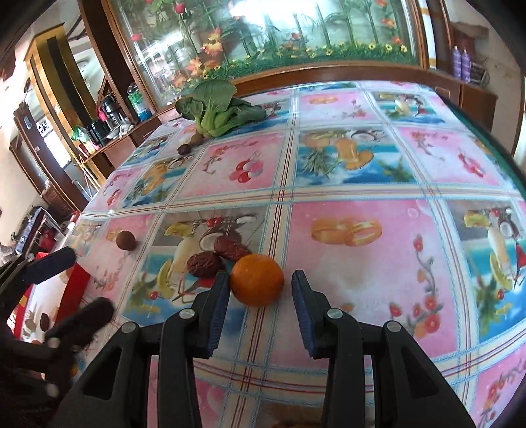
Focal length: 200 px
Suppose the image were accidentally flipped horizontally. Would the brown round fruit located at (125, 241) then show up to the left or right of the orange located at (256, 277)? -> right
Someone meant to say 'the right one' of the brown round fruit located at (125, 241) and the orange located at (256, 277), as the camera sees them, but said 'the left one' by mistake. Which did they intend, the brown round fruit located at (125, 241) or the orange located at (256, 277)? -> the orange
